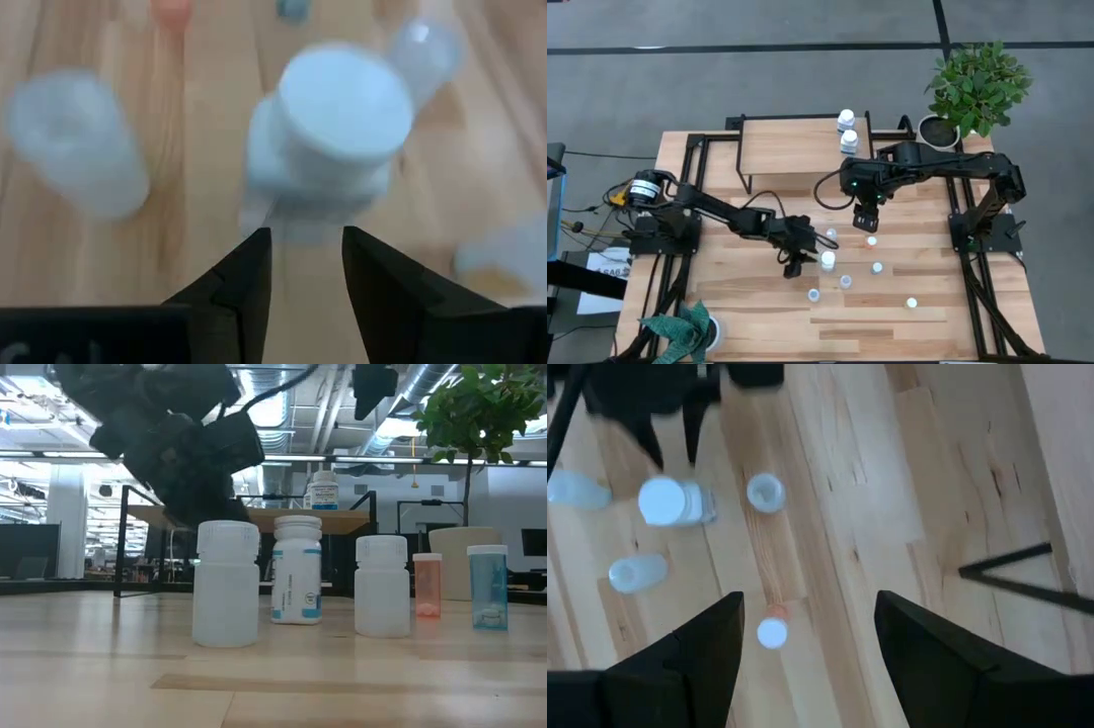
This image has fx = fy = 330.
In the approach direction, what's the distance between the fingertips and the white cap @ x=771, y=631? 0.151 m
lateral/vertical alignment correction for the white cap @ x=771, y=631 left: 0.017 m, then down: 0.113 m
